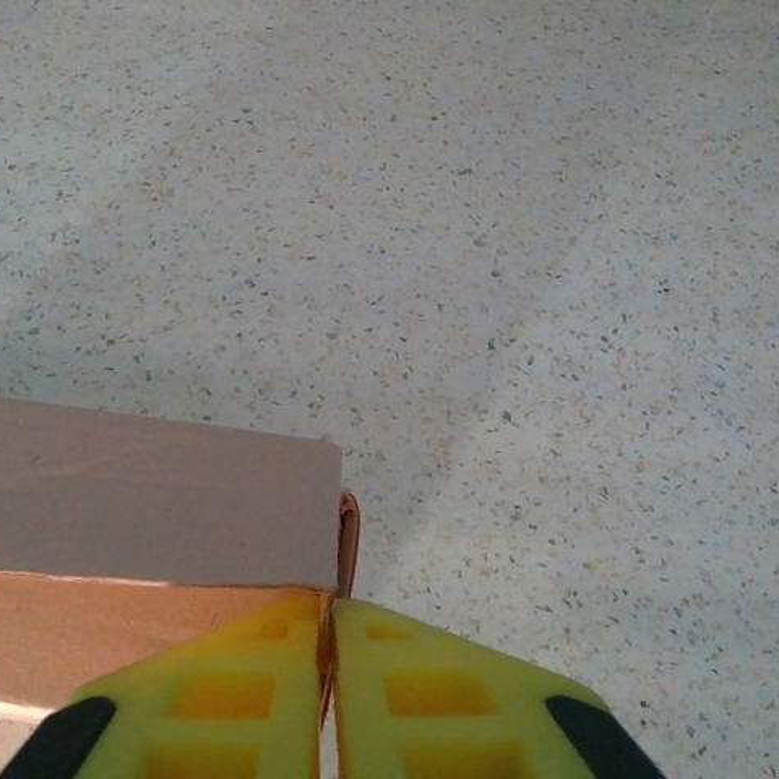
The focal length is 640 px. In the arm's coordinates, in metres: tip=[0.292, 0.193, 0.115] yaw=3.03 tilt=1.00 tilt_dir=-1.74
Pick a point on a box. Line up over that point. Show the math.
Box: pixel (55, 479)
Spot straight below the gripper: (297, 703)
Error right in the image ≈ -0.043 m
Error up in the image ≈ 0.023 m
Image right, in the arm's axes = (cos(yaw), sin(yaw)) = (cos(3.03), sin(3.03)) = (-0.994, 0.111)
Image up, in the arm's axes = (-sin(yaw), cos(yaw)) = (-0.111, -0.994)
Move = error right · image right + error up · image up = -0.043 · (-0.994, 0.111) + 0.023 · (-0.111, -0.994) = (0.040, -0.028) m
New position = tip + move = (0.292, 0.193) + (0.040, -0.028) = (0.332, 0.165) m
Length of the move = √(0.040² + (-0.028)²) = 0.049 m
Lined up to begin with (within 0.02 m)? 0.049 ≥ 0.02, so no
